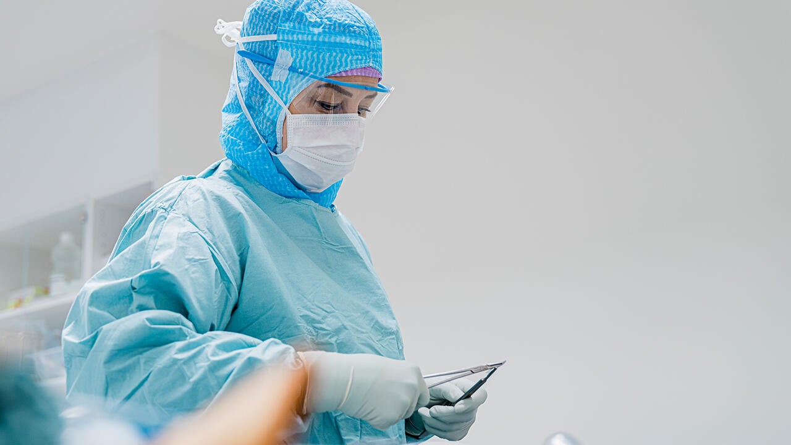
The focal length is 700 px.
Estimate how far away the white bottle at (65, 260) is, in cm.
330.8
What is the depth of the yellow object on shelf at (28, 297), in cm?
331.4
